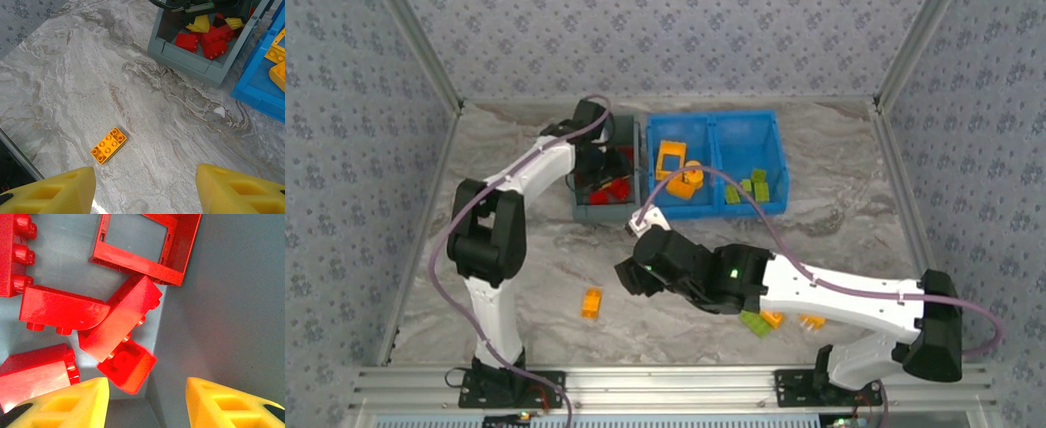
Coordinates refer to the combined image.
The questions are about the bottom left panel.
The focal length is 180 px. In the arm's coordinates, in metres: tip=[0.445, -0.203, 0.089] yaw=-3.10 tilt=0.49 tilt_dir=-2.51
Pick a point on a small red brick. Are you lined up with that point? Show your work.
Small red brick: pixel (126, 365)
Spot straight below the gripper: (129, 365)
Offset right in the picture ≈ -0.001 m
Offset up in the picture ≈ -0.001 m
Picture right, in the arm's axes = (cos(yaw), sin(yaw)) = (cos(-3.10), sin(-3.10)) = (-0.999, -0.042)
Picture up, in the arm's axes = (-sin(yaw), cos(yaw)) = (0.042, -0.999)
Move = offset right × picture right + offset up × picture up = -0.001 × (-0.999, -0.042) + (-0.001) × (0.042, -0.999) = (0.001, 0.001) m
New position = tip + move = (0.445, -0.203) + (0.001, 0.001) = (0.446, -0.202) m
Length of the move = √(0.001² + 0.001²) = 0.001 m
Lined up (within 0.02 m)? 0.001 < 0.02, so yes
